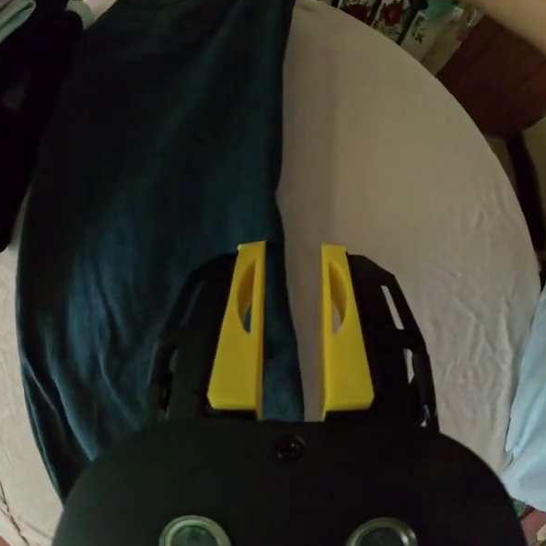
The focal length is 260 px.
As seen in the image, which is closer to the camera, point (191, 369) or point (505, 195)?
point (191, 369)

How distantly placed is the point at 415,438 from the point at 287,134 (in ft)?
0.773

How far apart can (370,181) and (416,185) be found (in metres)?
0.051

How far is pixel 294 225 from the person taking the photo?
0.208 m

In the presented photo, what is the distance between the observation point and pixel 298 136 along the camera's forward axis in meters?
0.215

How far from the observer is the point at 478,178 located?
0.223 meters

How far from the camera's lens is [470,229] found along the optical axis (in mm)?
217

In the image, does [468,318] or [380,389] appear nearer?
[380,389]

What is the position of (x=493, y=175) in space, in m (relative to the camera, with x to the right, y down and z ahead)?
(0.268, -0.114, 0.226)

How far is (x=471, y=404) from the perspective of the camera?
0.658 feet

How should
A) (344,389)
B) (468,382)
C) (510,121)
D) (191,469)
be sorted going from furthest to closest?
1. (510,121)
2. (468,382)
3. (344,389)
4. (191,469)

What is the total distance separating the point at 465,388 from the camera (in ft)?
0.662

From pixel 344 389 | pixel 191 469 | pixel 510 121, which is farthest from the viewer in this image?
pixel 510 121

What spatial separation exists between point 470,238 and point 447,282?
58 millimetres

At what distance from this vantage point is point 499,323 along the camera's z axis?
210 mm

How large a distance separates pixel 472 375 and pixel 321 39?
419mm

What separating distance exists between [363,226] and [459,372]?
17.5 cm

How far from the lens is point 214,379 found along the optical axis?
0.069 metres

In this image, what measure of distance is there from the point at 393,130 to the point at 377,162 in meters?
0.049

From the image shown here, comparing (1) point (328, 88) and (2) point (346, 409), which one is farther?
(1) point (328, 88)

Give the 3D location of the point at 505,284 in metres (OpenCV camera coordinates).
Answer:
(0.255, 0.020, 0.214)

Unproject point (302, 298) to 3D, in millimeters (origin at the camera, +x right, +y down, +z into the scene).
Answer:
(23, 20, 202)

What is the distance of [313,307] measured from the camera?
0.202 meters
